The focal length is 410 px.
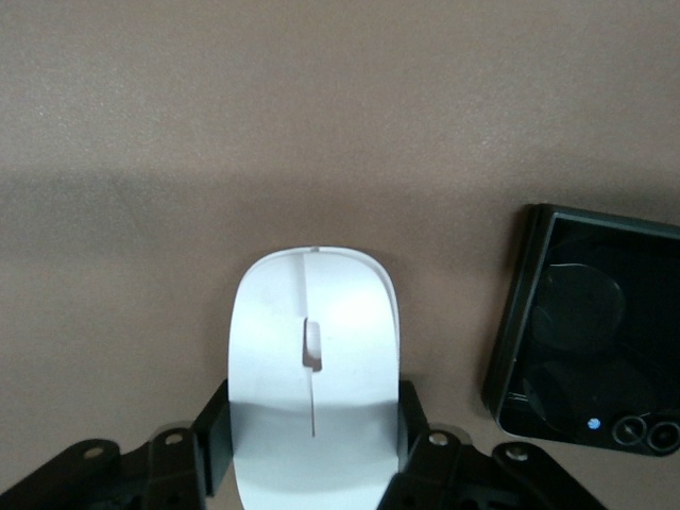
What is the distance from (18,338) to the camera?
0.495 ft

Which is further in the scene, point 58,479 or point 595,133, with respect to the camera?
point 595,133

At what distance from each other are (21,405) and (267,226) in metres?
0.118

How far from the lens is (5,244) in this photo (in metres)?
0.144

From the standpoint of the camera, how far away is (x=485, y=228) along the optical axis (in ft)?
0.478

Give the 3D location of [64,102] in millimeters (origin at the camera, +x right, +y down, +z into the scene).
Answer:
(-93, -52, 136)

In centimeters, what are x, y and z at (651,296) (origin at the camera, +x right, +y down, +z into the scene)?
(10.5, 1.3, 13.9)

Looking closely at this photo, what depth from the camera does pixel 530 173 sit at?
14.2cm

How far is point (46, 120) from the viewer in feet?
0.448

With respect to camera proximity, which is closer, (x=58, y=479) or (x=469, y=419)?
(x=58, y=479)

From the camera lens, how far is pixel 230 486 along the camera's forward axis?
0.540 feet

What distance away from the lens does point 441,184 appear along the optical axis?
143mm

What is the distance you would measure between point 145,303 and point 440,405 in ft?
0.384

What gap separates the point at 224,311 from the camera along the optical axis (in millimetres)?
150

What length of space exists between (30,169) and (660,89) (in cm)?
21.5

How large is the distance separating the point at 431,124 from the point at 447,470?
0.105 metres

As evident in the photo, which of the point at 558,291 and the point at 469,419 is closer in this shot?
the point at 558,291

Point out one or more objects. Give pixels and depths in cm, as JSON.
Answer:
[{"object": "mouse", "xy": [316, 362], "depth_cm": 13.4}, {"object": "phone", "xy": [584, 330], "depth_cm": 14.1}]
